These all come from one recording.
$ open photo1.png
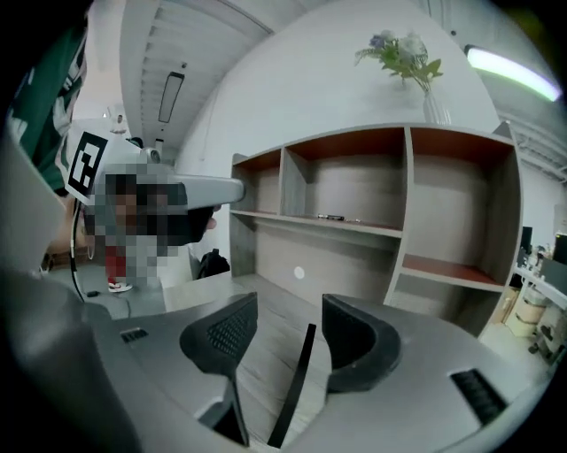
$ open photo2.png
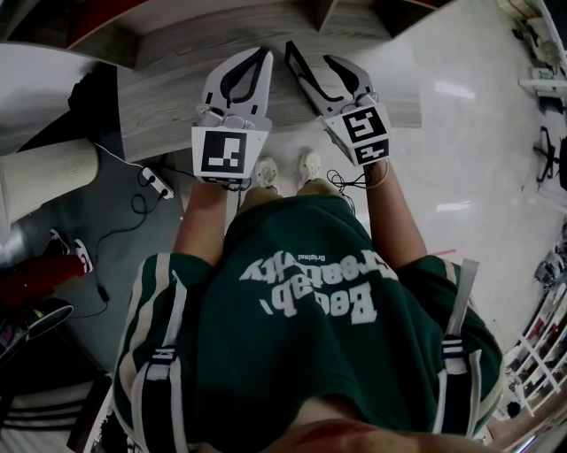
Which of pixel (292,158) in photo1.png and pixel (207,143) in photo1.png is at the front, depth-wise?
pixel (292,158) in photo1.png
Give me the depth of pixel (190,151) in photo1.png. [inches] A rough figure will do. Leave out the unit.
74
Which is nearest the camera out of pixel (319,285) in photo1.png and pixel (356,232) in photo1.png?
pixel (356,232) in photo1.png
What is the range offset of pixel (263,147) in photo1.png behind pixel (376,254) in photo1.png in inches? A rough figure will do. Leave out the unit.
12
